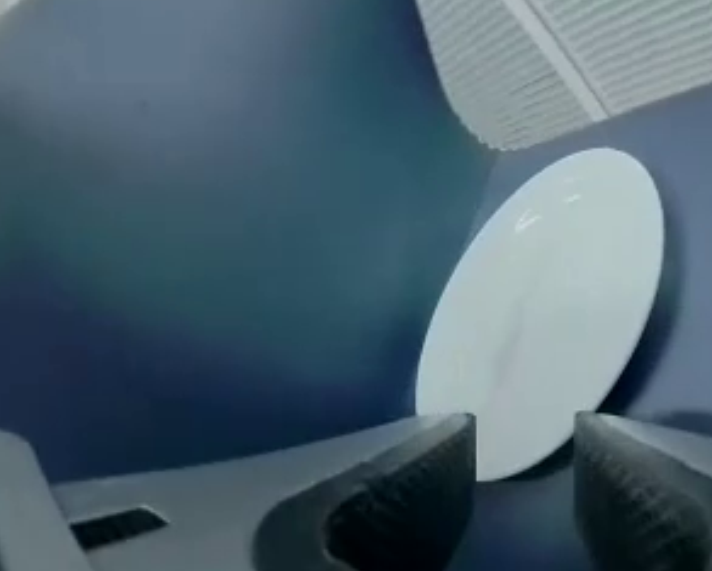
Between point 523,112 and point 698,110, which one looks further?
point 523,112

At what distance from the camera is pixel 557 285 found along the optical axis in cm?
15.6

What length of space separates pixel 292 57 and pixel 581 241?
0.209 meters

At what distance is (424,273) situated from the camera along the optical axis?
9.83 inches

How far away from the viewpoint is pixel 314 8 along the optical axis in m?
0.222

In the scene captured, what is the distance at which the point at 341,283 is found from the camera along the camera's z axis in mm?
232

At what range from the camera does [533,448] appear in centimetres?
12.3

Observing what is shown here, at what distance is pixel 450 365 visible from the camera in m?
0.196

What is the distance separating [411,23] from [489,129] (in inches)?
25.18

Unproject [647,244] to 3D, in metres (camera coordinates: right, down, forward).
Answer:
(0.112, -0.014, 0.114)

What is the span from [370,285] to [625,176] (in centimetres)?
16.0

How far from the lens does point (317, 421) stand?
0.722ft

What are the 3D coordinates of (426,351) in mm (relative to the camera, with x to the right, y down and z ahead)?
(38, 38, 212)

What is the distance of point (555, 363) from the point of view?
0.137m

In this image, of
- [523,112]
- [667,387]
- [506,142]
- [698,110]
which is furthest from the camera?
[506,142]

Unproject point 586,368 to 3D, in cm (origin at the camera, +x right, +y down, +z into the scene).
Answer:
(8.3, 3.4, 12.0)

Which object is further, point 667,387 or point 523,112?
point 523,112

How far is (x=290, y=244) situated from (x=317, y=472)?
0.526ft

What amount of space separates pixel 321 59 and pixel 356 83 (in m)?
0.028

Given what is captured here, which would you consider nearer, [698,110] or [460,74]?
[698,110]

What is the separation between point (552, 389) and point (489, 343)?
0.052 m

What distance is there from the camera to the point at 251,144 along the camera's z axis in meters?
0.218

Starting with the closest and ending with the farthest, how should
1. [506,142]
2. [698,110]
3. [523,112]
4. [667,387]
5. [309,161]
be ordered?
[667,387] < [698,110] < [309,161] < [523,112] < [506,142]
